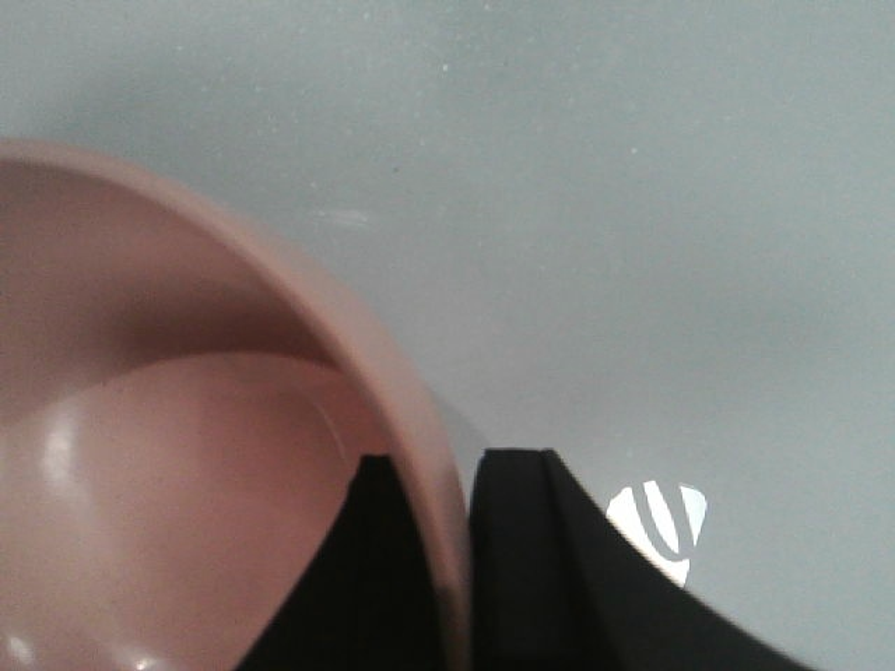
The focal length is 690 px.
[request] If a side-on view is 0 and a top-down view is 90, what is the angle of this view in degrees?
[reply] 82
